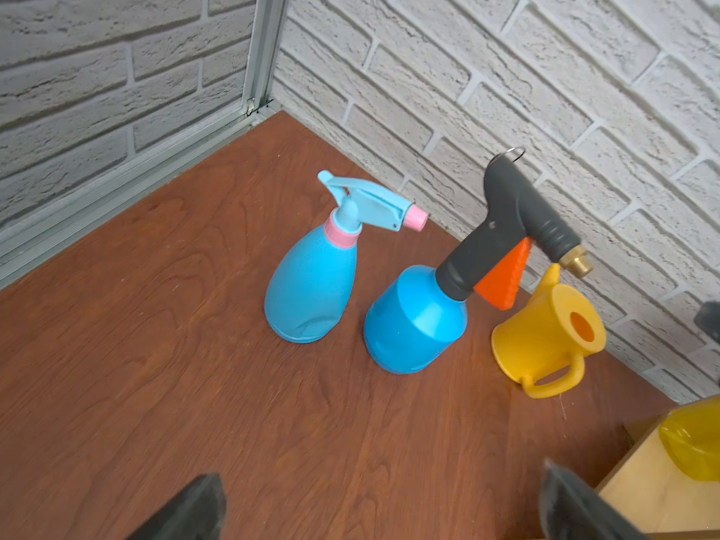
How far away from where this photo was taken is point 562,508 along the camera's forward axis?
77 mm

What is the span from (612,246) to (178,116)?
2.309 ft

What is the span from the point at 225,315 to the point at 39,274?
6.06 inches

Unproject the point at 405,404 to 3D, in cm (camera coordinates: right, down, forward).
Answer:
(5.5, 14.9, 39.0)

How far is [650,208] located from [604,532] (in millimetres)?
609

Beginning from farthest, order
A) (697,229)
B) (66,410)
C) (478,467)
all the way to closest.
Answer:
(697,229) > (478,467) > (66,410)

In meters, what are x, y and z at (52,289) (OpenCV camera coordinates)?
(-0.268, 0.017, 0.322)

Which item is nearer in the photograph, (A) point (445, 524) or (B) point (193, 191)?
(A) point (445, 524)

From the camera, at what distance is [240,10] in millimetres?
509

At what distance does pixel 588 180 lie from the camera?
1.684 ft

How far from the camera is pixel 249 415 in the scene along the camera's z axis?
322mm

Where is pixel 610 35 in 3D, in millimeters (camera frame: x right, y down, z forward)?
(309, -269, 411)

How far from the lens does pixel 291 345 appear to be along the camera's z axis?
0.375 m

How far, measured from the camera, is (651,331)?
61.2cm

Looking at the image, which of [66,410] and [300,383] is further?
[300,383]

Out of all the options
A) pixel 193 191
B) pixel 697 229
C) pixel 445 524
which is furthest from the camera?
pixel 697 229

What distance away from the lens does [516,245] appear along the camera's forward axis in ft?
0.889

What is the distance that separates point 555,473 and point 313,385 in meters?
0.303

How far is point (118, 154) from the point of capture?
1.486 feet

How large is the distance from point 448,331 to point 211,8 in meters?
0.470

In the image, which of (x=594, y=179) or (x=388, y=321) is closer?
(x=388, y=321)

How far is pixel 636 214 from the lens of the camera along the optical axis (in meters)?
0.513

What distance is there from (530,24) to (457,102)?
12.5 centimetres
